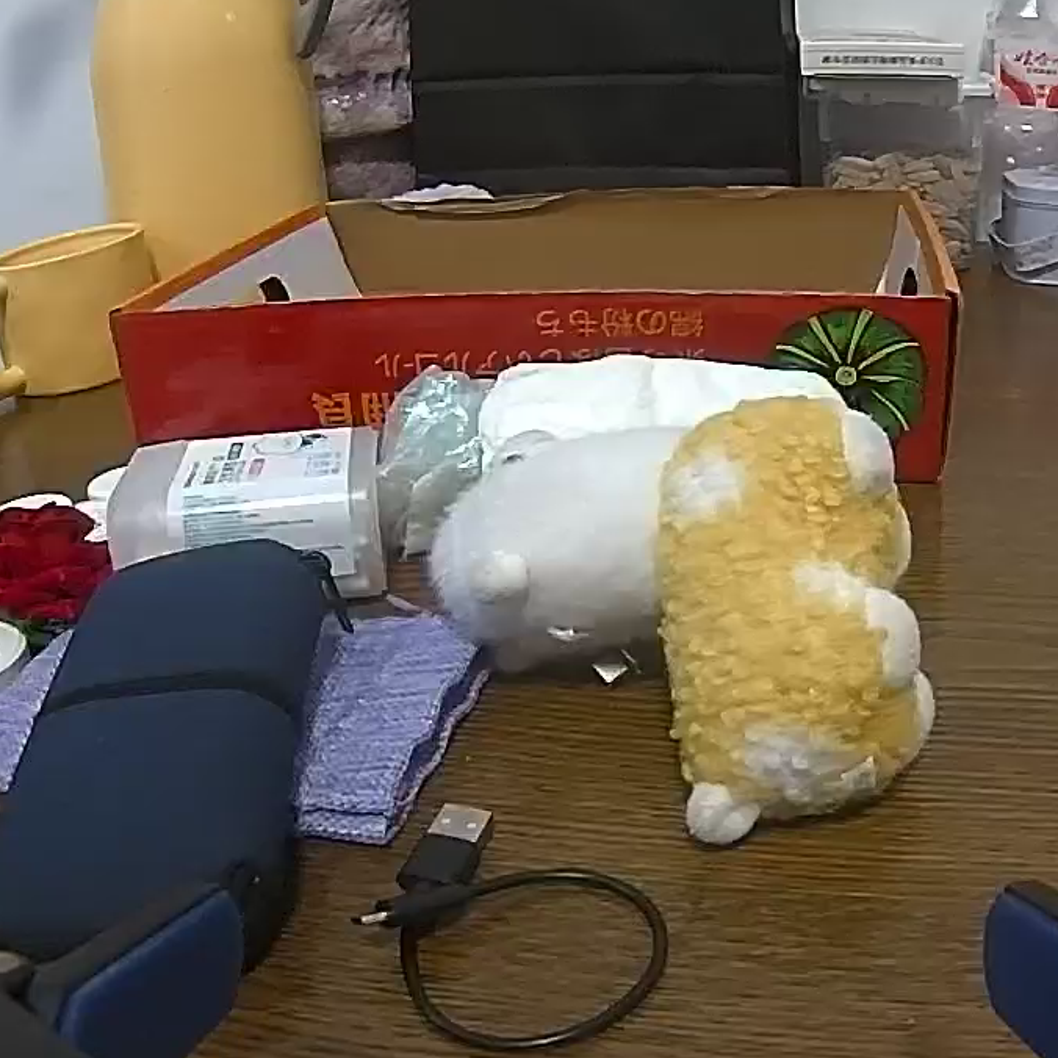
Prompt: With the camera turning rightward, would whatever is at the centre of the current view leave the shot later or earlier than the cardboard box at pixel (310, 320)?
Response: Later

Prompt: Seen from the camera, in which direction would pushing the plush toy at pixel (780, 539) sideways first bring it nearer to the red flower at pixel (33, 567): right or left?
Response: Left

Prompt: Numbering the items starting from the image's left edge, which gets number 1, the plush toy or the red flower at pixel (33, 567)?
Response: The red flower

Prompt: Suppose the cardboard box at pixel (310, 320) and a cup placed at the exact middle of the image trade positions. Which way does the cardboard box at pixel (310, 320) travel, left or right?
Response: Right

